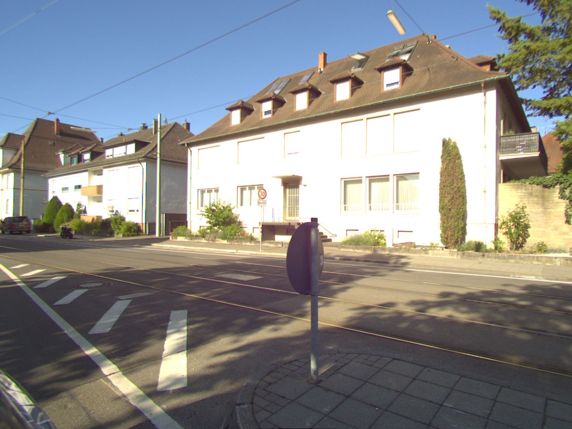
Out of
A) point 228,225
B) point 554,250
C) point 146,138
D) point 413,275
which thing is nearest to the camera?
point 413,275

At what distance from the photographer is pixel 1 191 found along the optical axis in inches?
2110

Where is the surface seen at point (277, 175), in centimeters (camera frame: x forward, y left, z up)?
(2181, 50, 230)

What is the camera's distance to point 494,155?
600 inches

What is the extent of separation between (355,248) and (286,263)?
6.16 m

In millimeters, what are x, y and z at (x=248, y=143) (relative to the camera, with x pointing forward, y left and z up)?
(24986, 2616, 4809)

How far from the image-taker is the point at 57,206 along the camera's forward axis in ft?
139

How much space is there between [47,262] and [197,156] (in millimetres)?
17459

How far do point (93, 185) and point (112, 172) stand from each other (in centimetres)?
272

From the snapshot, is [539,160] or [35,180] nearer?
[539,160]

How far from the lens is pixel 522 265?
39.9ft

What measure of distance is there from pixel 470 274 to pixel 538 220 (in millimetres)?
7245

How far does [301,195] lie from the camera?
71.6 feet

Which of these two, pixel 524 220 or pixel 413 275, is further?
pixel 524 220

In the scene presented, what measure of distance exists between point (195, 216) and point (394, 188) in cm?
1639

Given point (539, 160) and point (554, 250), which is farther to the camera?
point (539, 160)

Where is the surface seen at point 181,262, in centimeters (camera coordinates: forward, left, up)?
(1209, 348, -156)

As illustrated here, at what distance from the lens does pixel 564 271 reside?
1114 centimetres

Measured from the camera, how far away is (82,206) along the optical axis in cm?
4083

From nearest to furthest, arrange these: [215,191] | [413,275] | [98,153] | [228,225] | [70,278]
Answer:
1. [70,278]
2. [413,275]
3. [228,225]
4. [215,191]
5. [98,153]

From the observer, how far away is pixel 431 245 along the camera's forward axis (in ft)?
55.5

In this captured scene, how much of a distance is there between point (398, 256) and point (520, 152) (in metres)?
7.16

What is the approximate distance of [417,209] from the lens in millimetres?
17487
